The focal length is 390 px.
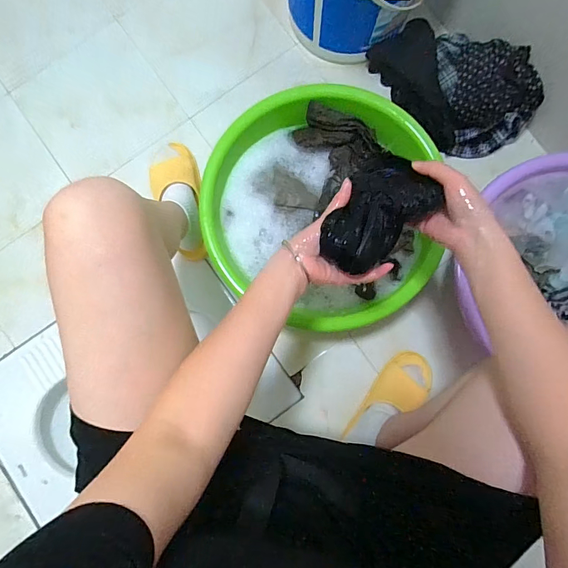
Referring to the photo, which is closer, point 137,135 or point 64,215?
point 64,215

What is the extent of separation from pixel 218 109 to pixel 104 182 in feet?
1.91

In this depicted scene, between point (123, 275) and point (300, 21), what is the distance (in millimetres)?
804

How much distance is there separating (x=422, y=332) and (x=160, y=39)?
34.37 inches

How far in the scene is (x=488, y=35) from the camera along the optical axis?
2.655 feet

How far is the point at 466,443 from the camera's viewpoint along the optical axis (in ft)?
1.46

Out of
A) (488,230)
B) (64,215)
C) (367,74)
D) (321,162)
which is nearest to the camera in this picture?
(64,215)

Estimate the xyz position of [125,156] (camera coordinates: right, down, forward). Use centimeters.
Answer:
(-35.5, -28.4, 87.0)

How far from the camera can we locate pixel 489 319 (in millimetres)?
405

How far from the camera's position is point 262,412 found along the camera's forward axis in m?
0.79

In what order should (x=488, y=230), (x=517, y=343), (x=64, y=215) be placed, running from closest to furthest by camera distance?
(x=64, y=215) < (x=517, y=343) < (x=488, y=230)

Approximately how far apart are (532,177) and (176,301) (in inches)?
26.14

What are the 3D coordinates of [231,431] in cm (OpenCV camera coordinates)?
(-5.1, 14.4, 37.9)

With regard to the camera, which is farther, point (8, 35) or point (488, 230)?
point (8, 35)

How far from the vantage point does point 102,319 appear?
35.5 centimetres

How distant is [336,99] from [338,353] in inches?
19.66

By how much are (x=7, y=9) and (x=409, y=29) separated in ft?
2.98

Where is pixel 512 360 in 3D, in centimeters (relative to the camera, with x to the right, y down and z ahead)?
(22.3, 7.5, 38.1)

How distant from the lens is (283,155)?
2.529 feet

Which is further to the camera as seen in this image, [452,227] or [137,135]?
[137,135]

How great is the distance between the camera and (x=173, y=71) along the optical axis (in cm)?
87.9

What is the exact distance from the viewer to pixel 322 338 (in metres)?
0.82

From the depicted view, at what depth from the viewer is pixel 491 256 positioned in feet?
1.36
